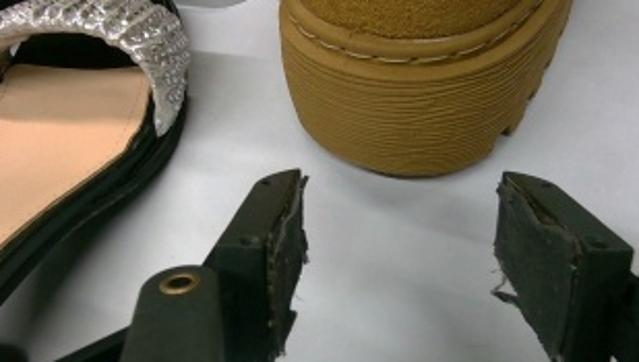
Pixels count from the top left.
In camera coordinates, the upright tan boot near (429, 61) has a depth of 11.5 cm.
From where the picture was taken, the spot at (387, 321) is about 12.6 cm away.
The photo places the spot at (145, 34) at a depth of 16.1 cm.
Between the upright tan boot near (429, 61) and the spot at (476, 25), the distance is 1.5 cm.
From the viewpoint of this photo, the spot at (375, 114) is 12.9 cm away.
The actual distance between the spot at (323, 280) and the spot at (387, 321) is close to 2.3 cm.
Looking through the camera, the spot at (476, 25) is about 11.1 cm away.
